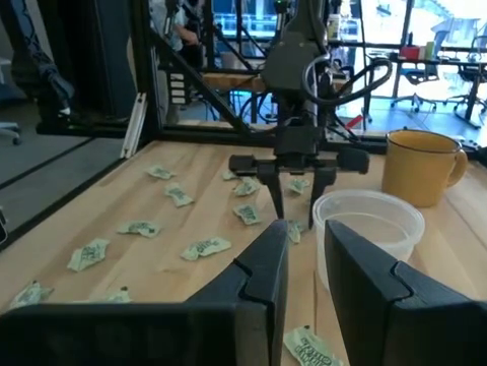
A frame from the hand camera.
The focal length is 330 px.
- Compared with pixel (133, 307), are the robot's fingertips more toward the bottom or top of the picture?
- Top.
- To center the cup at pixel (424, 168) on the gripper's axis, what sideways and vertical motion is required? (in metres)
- Right by 0.196 metres / down by 0.097 metres.
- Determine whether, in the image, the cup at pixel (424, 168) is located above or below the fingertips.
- Above.
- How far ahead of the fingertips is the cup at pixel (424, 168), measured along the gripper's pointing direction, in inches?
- 14.2 inches.
